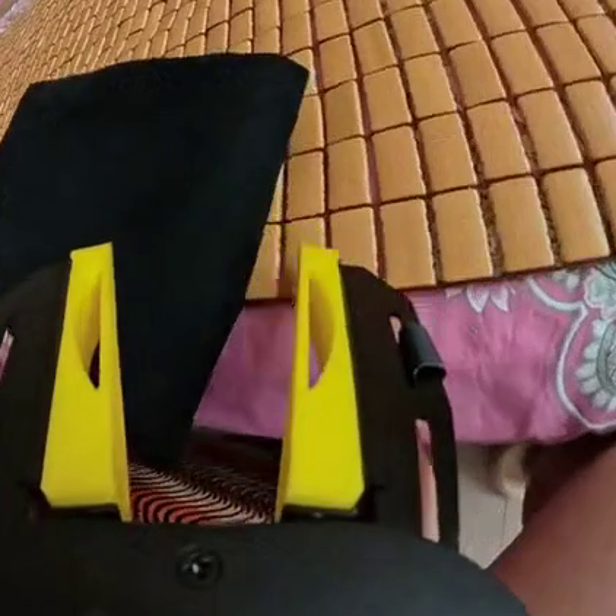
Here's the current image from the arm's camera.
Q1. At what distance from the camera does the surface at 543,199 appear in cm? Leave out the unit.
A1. 16.4

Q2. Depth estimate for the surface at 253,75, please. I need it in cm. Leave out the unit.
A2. 20.8

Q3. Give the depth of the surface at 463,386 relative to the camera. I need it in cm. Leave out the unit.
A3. 18.0

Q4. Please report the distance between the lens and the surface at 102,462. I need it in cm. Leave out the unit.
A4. 6.1

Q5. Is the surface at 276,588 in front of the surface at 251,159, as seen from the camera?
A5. Yes.

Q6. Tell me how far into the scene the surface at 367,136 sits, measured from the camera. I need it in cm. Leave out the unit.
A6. 20.6

